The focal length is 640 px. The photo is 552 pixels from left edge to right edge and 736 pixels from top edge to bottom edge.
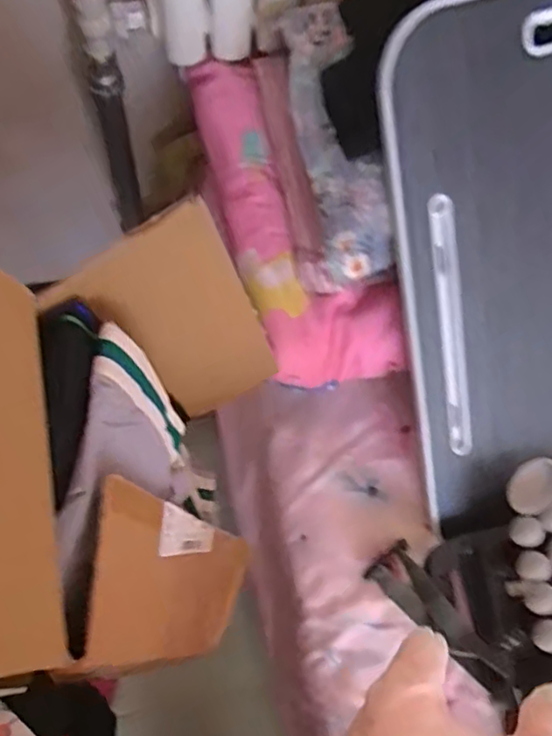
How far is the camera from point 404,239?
0.759 metres

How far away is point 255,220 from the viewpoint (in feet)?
2.824

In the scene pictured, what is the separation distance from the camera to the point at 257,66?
94.5cm

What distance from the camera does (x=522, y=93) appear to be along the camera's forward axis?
0.738 meters

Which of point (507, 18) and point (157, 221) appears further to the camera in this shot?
point (507, 18)

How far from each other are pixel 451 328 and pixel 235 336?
27.9 centimetres

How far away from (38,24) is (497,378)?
786mm

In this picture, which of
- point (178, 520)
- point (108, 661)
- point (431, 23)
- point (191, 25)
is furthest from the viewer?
point (191, 25)

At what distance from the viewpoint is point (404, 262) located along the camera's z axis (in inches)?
30.19

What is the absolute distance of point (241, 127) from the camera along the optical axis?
910 millimetres

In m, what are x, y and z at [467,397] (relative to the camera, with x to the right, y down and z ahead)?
(0.231, 0.045, 0.787)

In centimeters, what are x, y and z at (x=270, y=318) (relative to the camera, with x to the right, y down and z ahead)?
(-0.6, -4.3, 76.0)

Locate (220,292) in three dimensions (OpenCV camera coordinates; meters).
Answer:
(-0.047, -0.053, 0.565)

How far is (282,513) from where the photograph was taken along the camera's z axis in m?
0.834

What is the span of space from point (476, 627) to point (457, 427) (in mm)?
245

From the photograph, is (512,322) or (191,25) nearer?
(512,322)

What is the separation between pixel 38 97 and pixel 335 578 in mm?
861

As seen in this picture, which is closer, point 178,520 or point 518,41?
point 178,520

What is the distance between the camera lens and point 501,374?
809mm

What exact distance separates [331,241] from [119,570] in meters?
0.445

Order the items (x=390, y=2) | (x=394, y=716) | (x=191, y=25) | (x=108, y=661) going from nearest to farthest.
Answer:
(x=108, y=661)
(x=394, y=716)
(x=390, y=2)
(x=191, y=25)

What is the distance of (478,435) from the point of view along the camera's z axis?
791 mm

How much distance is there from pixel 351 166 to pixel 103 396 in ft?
1.431
